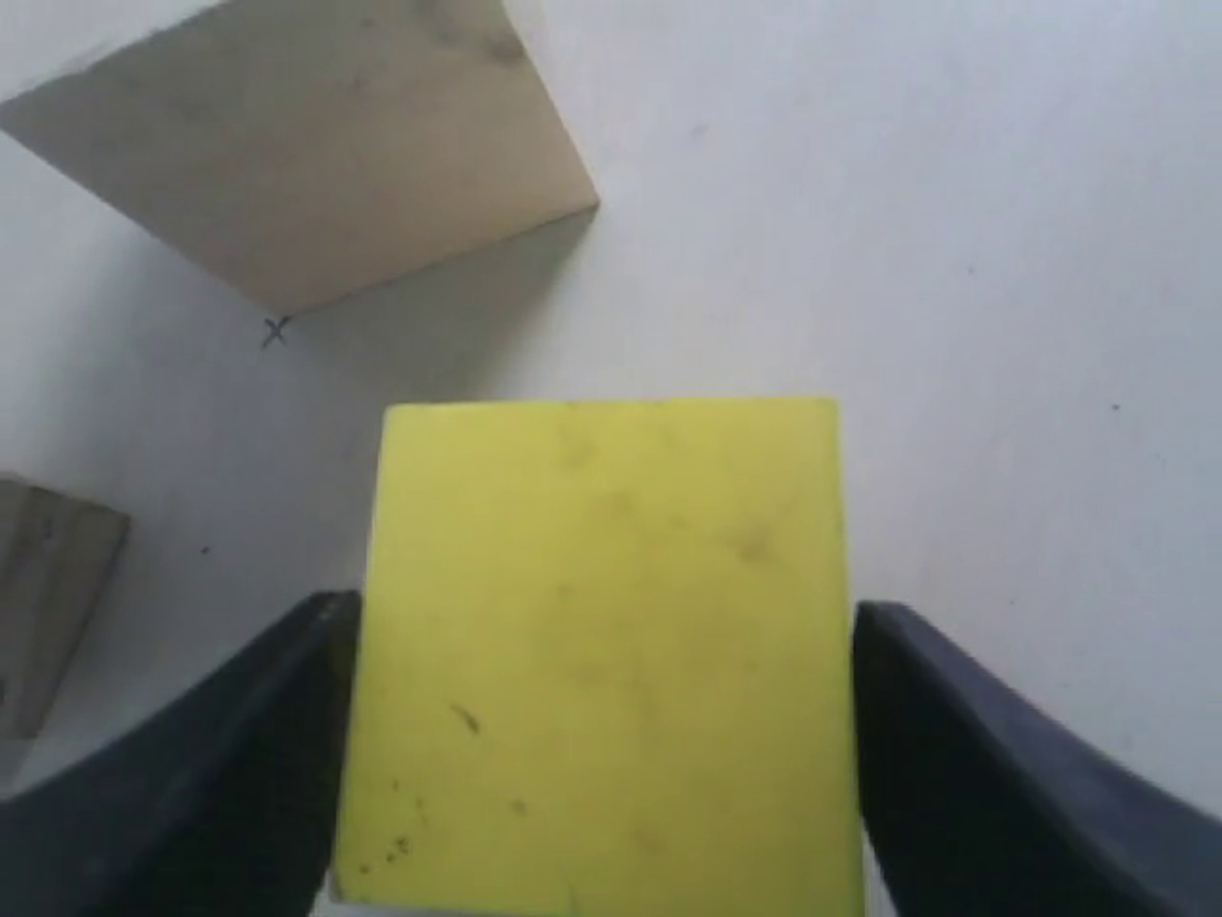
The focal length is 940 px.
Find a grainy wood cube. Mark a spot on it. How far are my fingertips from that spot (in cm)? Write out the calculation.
Where the fingertips would meet: at (621, 666), depth ≈ 12.0 cm
Grainy wood cube: at (319, 148), depth ≈ 17.0 cm
Ahead = object depth − fingertip depth = 17.0 − 12.0 = 5.0 cm
Right of the fingertips ≈ -5.3 cm
Down from the fingertips ≈ -8.0 cm
Straight-line distance = √(ahead² + right² + down²) = √(5.0² + (-5.3)² + (-8.0)²) = 10.8 cm
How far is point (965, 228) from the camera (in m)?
0.181
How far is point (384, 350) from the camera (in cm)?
20.5
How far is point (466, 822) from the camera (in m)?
0.100
